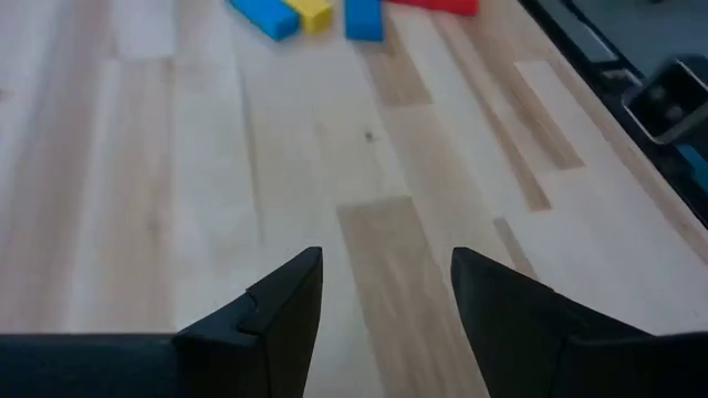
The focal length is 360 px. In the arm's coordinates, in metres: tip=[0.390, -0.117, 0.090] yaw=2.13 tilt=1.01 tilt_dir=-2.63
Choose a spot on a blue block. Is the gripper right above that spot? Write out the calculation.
Blue block: at (263, 17)
Where the gripper would land: (365, 341)
Offset right in the picture ≈ -0.080 m
Offset up in the picture ≈ 0.227 m
Picture right, in the arm's axes = (cos(yaw), sin(yaw)) = (cos(2.13), sin(2.13)) = (-0.531, 0.848)
Picture up, in the arm's axes = (-sin(yaw), cos(yaw)) = (-0.848, -0.531)
Move = offset right × picture right + offset up × picture up = -0.080 × (-0.531, 0.848) + 0.227 × (-0.848, -0.531) = (-0.150, -0.188) m
Goal = tip + move = (0.390, -0.117) + (-0.150, -0.188) = (0.240, -0.305) m
Length of the move = √((-0.150)² + (-0.188)²) = 0.241 m
Lined up (within 0.02 m)? 0.241 ≥ 0.02, so no
